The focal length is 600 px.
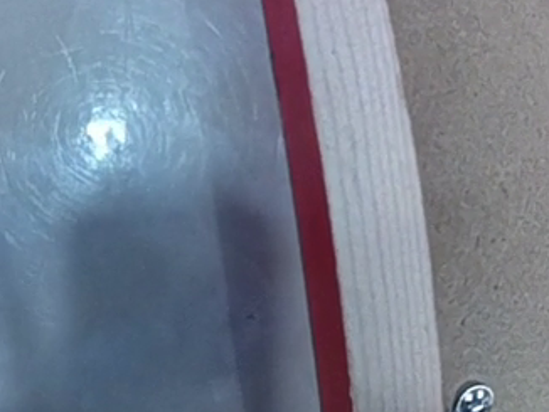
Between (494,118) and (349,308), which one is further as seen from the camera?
(494,118)

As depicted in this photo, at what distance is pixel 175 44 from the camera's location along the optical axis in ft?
0.335

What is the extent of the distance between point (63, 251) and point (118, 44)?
3.8 cm

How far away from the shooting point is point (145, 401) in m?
0.100

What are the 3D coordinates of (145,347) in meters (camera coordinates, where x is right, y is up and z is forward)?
(-0.022, -0.025, 0.100)

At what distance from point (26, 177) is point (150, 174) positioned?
22 millimetres

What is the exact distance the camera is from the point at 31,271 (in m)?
0.096

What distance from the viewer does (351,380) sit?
3.43 inches

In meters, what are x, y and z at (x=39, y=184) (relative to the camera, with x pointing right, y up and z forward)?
(-0.040, 0.004, 0.097)

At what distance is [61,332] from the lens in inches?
3.82

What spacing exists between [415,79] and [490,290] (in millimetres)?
42

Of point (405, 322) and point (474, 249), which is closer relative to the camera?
point (405, 322)

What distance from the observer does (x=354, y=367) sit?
0.285ft

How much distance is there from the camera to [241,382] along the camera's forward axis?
0.104 meters

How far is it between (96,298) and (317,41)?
0.185ft

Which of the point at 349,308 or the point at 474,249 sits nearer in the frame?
the point at 349,308

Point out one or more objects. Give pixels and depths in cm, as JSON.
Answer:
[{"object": "metal clip", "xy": [472, 411], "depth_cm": 10.9}]

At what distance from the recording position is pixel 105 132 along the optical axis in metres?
0.099
